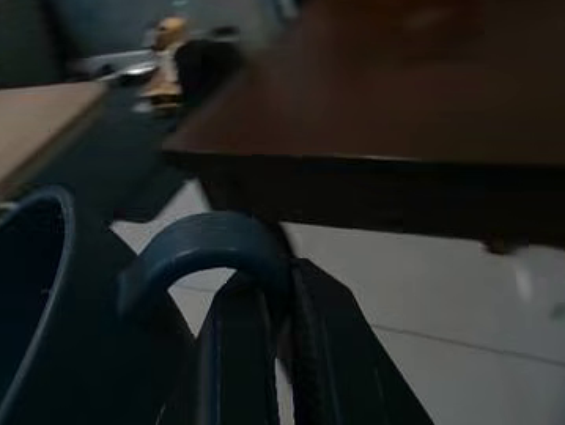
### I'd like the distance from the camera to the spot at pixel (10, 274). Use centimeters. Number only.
16.5

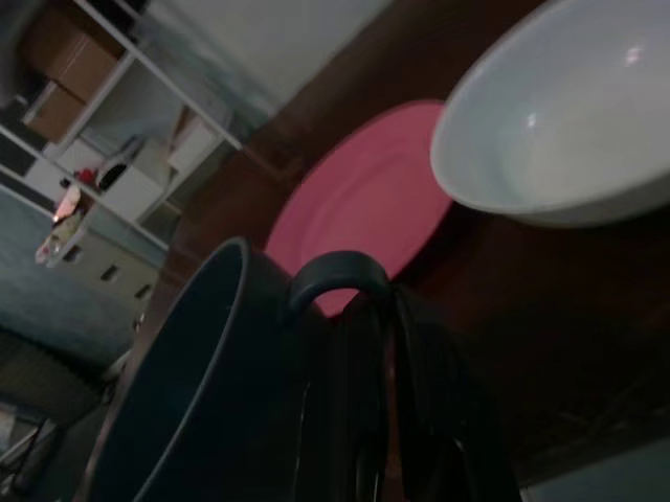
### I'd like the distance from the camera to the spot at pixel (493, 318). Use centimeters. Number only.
20.8

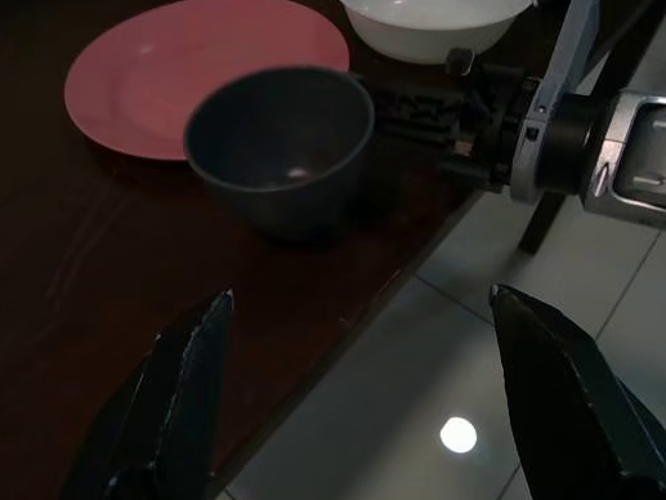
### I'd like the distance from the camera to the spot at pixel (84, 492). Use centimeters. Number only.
6.2

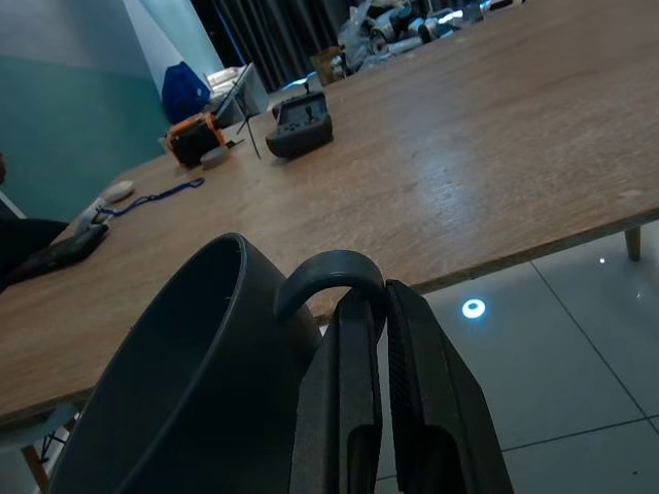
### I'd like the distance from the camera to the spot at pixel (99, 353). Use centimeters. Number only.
32.4

